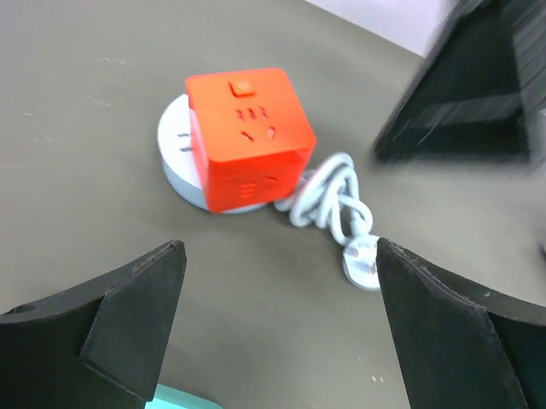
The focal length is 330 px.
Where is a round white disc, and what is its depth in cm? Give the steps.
Location: (175, 149)
Edge pixels: (170, 104), (187, 200)
Size in the image = sqrt((187 - 170)^2 + (200 - 104)^2) = 97 px
Physical size: about 7.0 cm
Distance = focal length * physical size / size in the image = 330 * 7.0 / 97 = 23.8 cm
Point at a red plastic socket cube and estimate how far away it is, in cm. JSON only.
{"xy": [247, 136], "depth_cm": 17.2}
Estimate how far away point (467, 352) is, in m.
0.08
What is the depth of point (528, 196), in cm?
31.0
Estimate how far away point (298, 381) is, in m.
0.20
